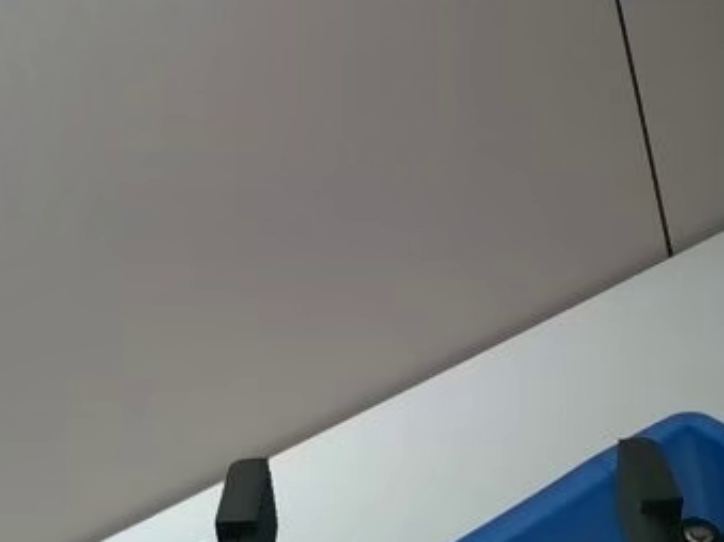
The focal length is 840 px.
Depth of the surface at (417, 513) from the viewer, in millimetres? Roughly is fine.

475 millimetres.

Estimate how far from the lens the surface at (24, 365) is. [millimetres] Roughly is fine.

It's about 504 millimetres away.

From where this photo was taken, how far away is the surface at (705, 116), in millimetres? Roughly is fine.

That's 637 millimetres.

